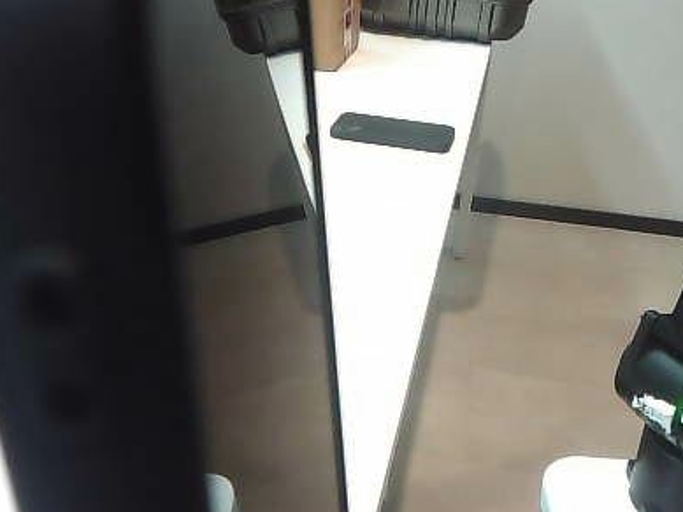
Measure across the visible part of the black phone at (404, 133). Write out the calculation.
True span ≈ 16.3 cm
Edge pixels: (335, 123), (451, 140)
Span in pixels = √((451 − 335)² + (140 − 123)²) = 117 px
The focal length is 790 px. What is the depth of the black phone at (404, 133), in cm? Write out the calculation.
Depth = focal length × true span ÷ span in pixels = 790 × 16.3 ÷ 117 = 110.1 cm
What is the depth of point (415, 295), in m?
0.752
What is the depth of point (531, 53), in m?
2.124
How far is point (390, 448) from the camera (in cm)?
57.5
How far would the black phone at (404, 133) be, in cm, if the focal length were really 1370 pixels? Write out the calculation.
Depth = focal length × true span ÷ span in pixels = 1370 × 16.3 ÷ 117 = 190.9 cm
